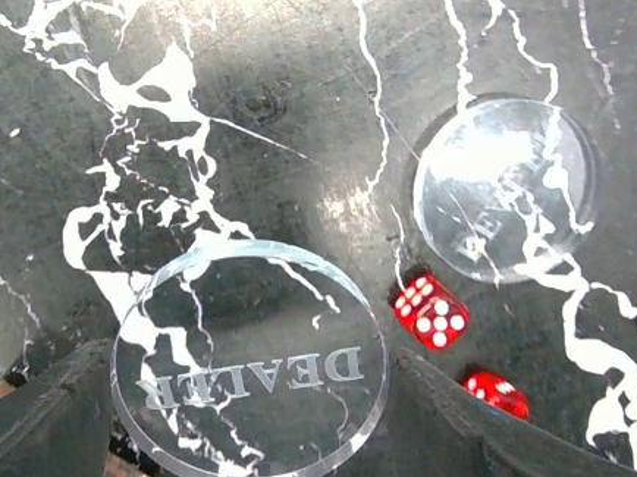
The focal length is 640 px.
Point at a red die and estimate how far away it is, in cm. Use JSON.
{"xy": [432, 314], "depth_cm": 19.9}
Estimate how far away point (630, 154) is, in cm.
20.2
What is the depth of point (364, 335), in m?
0.134
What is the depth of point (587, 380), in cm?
22.9
